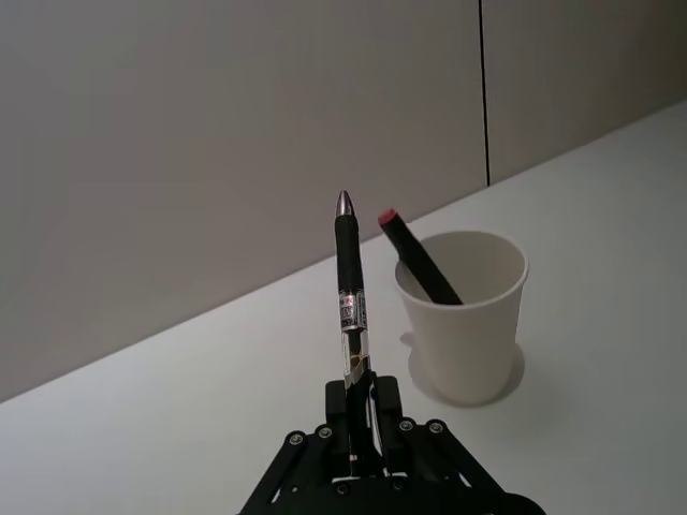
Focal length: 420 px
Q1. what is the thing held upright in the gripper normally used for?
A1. writing

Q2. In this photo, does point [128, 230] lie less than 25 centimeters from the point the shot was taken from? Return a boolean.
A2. false

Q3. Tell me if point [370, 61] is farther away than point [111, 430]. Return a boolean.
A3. true

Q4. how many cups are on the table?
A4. just one

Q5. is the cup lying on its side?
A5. no, it's upright

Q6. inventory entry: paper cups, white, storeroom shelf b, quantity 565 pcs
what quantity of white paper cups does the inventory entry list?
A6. 565 pcs

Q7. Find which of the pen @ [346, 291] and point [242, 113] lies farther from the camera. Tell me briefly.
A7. Seen from the camera, of the pen @ [346, 291] and point [242, 113] the further one is point [242, 113].

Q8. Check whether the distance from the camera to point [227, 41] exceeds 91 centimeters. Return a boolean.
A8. false

